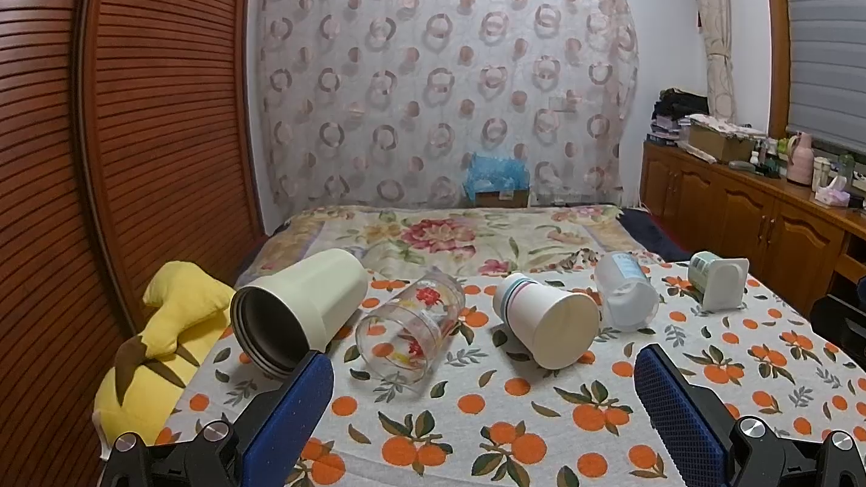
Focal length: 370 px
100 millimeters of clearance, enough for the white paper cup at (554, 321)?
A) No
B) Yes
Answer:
B
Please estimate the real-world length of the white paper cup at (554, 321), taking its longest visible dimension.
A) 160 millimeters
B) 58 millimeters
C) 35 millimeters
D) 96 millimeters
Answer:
D
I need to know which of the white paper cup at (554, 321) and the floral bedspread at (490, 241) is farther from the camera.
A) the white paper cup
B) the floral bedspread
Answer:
B
